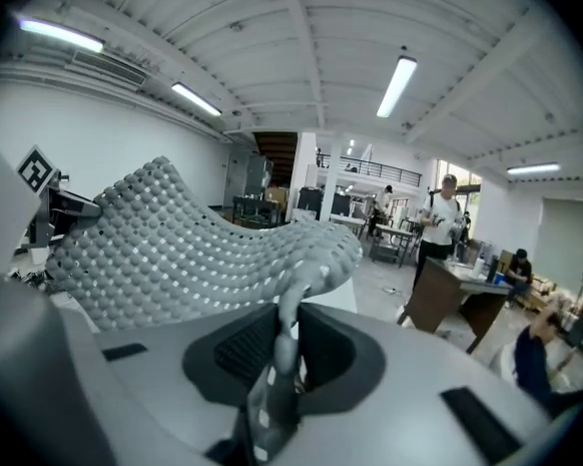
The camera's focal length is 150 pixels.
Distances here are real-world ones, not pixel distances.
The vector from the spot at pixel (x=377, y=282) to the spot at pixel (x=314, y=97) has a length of 3.25 m.
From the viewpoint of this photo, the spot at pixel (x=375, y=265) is 2.88 m away.
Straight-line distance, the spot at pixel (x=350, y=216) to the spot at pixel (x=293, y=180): 1.59 m.
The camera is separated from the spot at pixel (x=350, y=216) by 3.30 m.
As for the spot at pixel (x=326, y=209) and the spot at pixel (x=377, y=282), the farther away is the spot at pixel (x=326, y=209).
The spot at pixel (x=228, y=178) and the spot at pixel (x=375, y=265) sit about 5.06 m from each other.
